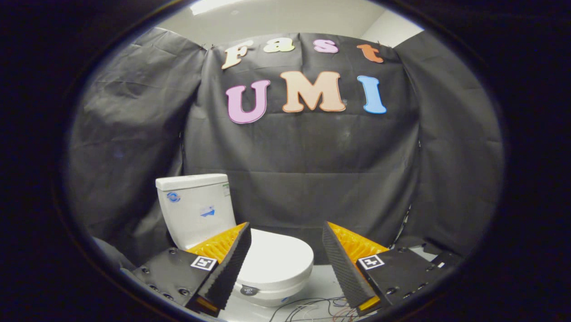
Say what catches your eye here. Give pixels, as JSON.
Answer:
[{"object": "pale floor", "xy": [323, 282]}, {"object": "white toilet", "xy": [272, 256]}]

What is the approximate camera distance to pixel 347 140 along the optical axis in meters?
0.797

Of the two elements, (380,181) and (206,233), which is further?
(380,181)

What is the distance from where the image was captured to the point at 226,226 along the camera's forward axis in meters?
0.645

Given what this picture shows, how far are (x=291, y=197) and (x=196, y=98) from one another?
107.5 cm

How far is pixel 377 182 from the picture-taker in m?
0.786

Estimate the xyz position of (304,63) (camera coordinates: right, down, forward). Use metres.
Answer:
(0.116, -0.747, 0.780)

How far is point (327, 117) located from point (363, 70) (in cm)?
52.9

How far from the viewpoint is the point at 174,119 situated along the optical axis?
73.6cm

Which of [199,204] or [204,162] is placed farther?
[204,162]

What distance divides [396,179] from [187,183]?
113.6cm

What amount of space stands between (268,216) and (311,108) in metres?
0.779

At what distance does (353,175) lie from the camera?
0.808 m

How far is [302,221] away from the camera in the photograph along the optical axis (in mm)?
825

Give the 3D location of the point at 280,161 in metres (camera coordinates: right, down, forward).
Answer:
(-0.028, 0.001, 0.856)

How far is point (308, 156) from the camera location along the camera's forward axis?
83.4cm

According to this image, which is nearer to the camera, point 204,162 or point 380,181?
point 380,181

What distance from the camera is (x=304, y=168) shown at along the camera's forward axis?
839 millimetres
